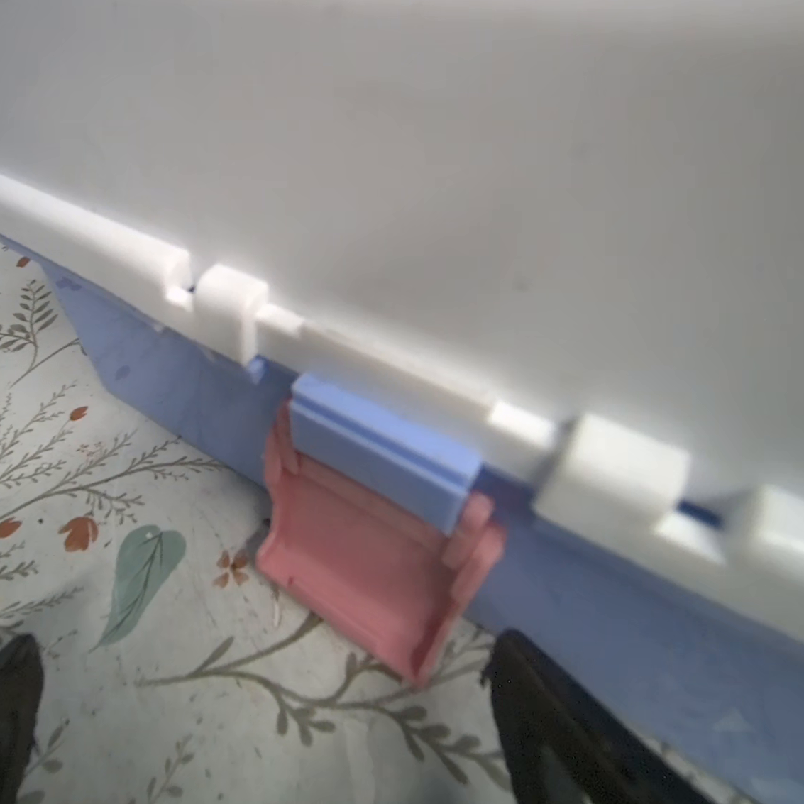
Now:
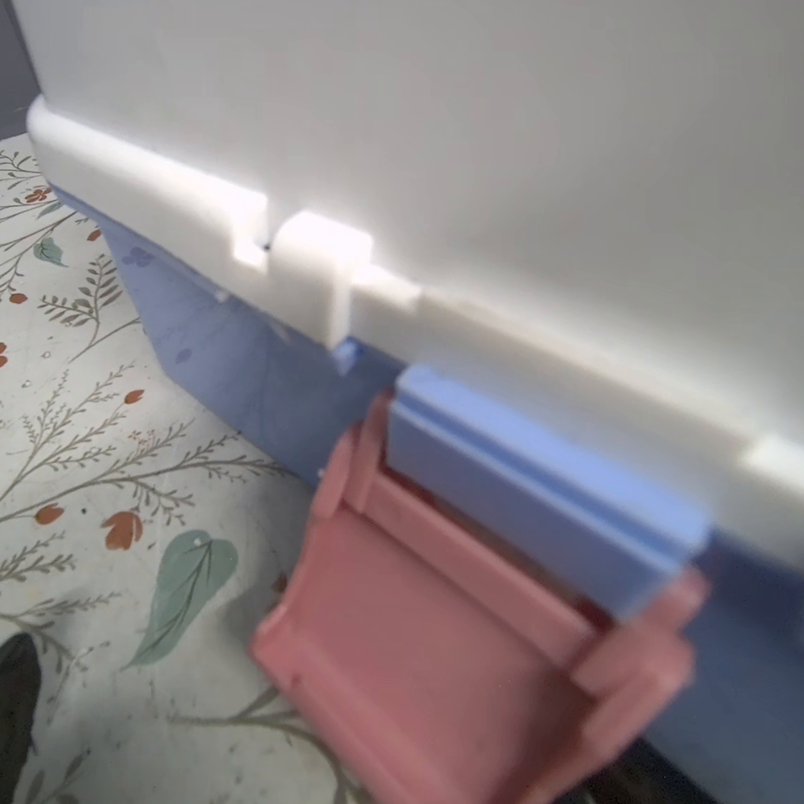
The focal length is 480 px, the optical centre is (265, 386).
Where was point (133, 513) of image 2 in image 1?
[88, 517]
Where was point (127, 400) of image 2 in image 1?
[72, 417]
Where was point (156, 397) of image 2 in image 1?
[100, 411]
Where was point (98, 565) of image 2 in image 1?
[60, 566]
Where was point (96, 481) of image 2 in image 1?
[49, 493]
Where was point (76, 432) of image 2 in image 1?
[25, 451]
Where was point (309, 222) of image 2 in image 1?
[222, 273]
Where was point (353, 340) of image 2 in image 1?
[260, 358]
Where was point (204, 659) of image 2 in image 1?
[162, 631]
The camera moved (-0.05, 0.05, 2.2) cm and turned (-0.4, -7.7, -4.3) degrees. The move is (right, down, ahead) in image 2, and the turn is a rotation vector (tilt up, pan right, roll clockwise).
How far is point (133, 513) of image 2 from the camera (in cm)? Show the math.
Same point in image 1: (88, 517)
Lens distortion: small, but non-square pixels can throw off triangulation
Depth by eye ≈ 13.6 cm
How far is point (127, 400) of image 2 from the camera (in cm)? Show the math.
Same point in image 1: (72, 417)
Lens distortion: small
With the camera's turn undone = (72, 417) rotated by (0.4, 7.7, 4.3) degrees = (142, 401)
Disparity in x = 142 − 127 = 15 px
Pixels from centre = 142 − 265 = -123 px
Depth = (focal length × move right − pixels from centre × move ahead) ÷ disparity = (480 × (-0.05) − (-123) × 2.2) ÷ 15 = (-24 − (-270.6)) ÷ 15 = 246.6 ÷ 15 = 16.4 cm
